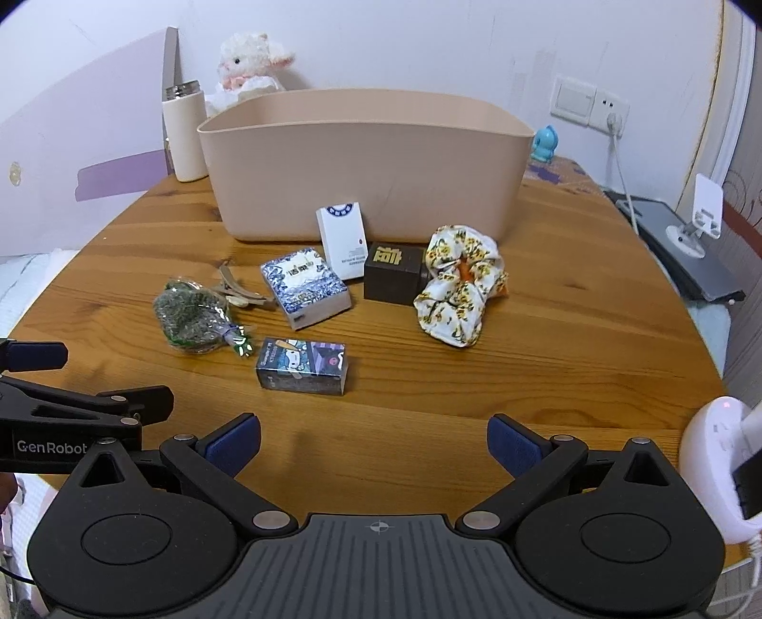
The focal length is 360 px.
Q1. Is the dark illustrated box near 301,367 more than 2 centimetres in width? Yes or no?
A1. yes

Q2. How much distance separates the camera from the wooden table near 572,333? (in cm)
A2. 25.6 centimetres

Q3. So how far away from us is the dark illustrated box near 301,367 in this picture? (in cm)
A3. 20.0 centimetres

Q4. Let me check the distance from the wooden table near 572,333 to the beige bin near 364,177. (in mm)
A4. 207 millimetres

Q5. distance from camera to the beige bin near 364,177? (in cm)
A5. 26.2 centimetres

